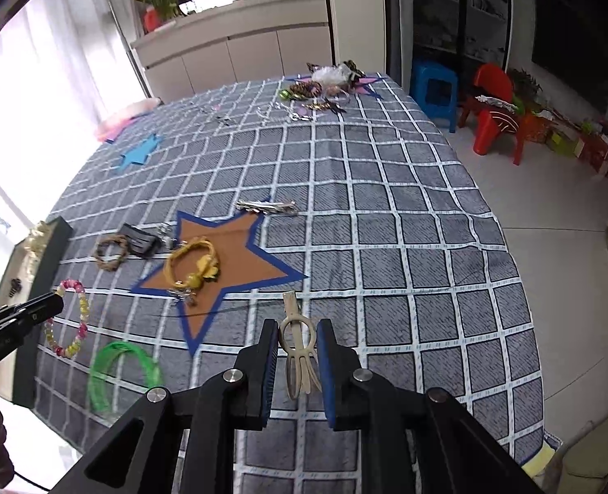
> Estimate depth: the spot at (x=162, y=249). Roughly is fine.
226 mm
> Compute the depth of the spot at (x=278, y=57) in camera coordinates. Roughly is fine.
1155 mm
> Can you tell how far the spot at (x=469, y=331) is from the camera? Roughly is fine.
153 mm
